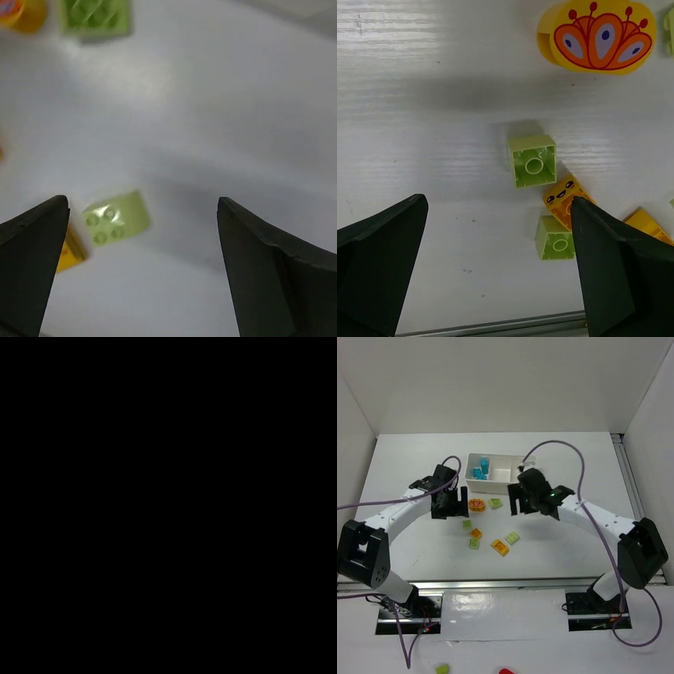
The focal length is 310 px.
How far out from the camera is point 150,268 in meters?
0.275

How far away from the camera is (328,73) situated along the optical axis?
0.755 ft

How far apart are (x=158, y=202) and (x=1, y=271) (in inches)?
7.17

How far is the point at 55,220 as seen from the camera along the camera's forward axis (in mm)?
131

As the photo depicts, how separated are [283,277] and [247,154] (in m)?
0.180

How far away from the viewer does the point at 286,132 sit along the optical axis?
0.241m

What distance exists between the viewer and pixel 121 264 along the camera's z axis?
0.910 feet

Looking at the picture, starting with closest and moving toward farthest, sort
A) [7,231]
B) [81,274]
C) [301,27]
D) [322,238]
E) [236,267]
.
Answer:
1. [7,231]
2. [236,267]
3. [301,27]
4. [322,238]
5. [81,274]

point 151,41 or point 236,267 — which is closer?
point 236,267

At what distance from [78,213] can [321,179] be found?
206 mm

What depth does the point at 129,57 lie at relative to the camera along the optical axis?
241 mm

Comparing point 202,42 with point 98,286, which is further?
point 98,286

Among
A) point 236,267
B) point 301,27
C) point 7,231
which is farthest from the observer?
point 301,27

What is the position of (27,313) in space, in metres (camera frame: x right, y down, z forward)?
(-0.048, 0.050, 0.102)

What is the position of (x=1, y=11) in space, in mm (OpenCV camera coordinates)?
(-121, -114, 210)

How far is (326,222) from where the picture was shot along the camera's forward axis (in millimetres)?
252

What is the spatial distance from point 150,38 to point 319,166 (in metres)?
0.167

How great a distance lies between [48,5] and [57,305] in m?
0.273

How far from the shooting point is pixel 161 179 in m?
0.258

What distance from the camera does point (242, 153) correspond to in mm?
247

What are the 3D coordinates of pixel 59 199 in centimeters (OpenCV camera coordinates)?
(-5.0, 1.4, 13.6)

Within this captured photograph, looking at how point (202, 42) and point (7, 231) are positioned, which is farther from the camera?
point (202, 42)

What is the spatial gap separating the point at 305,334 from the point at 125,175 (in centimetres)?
20.6
